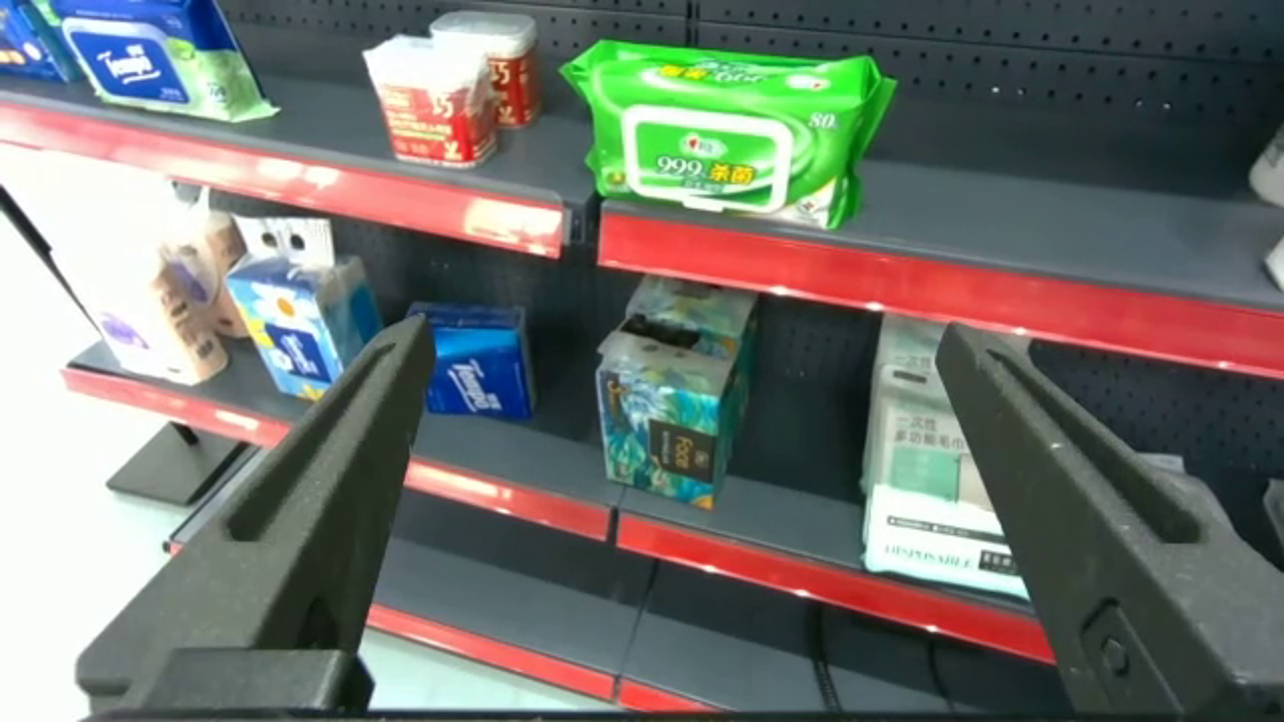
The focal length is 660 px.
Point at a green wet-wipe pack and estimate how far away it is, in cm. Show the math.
Location: (733, 131)
Edges: (595, 126), (869, 143)
Apparent size = sqrt((869 - 595)^2 + (143 - 126)^2) = 275 px
Actual size: about 18.2 cm
Depth = focal length * actual size / apparent size = 660 * 18.2 / 275 = 43.7 cm
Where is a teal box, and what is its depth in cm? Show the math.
Location: (305, 303)
Edges: (254, 341), (367, 285)
Apparent size = sqrt((367 - 254)^2 + (341 - 285)^2) = 126 px
Actual size: about 14.8 cm
Depth = focal length * actual size / apparent size = 660 * 14.8 / 126 = 77.5 cm
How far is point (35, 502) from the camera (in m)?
1.25
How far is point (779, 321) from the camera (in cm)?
86.8
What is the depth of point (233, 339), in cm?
91.7
